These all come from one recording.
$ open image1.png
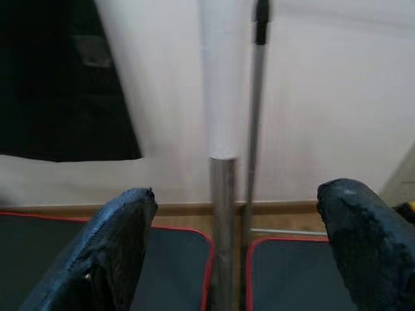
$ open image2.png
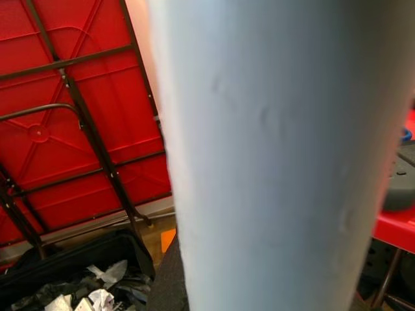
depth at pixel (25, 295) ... 773 mm
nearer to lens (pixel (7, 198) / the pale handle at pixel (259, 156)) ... the pale handle at pixel (259, 156)
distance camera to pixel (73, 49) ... 772 mm
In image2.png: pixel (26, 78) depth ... 777 mm
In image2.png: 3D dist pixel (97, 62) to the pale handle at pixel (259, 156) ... 879 mm
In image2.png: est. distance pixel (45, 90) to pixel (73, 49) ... 155 mm
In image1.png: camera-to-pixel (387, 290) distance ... 65 mm
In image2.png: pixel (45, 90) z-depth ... 801 mm
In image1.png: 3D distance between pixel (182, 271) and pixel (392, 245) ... 333 mm
